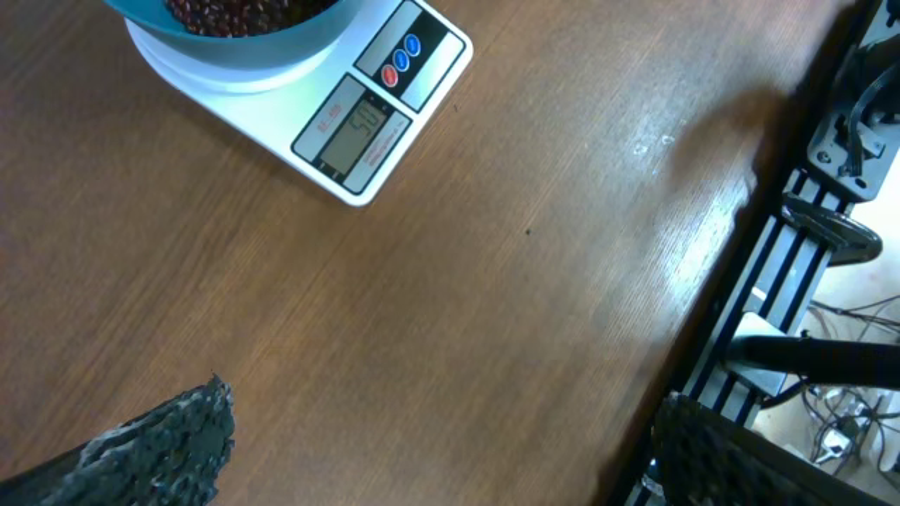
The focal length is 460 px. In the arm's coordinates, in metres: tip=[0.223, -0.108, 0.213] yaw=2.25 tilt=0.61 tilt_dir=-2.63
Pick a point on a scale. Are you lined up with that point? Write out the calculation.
Scale: pixel (335, 110)
Going straight down, the gripper lands at: (411, 347)
Offset right in the picture ≈ -0.056 m
Offset up in the picture ≈ 0.160 m
Picture right, in the arm's axes = (cos(yaw), sin(yaw)) = (cos(2.25), sin(2.25)) = (-0.628, 0.778)
Picture up, in the arm's axes = (-sin(yaw), cos(yaw)) = (-0.778, -0.628)
Move = offset right * picture right + offset up * picture up = -0.056 * (-0.628, 0.778) + 0.160 * (-0.778, -0.628) = (-0.089, -0.144) m
New position = tip + move = (0.223, -0.108) + (-0.089, -0.144) = (0.134, -0.252) m
Length of the move = sqrt((-0.089)^2 + (-0.144)^2) = 0.169 m
Lined up (within 0.02 m)? 0.169 >= 0.02, so no
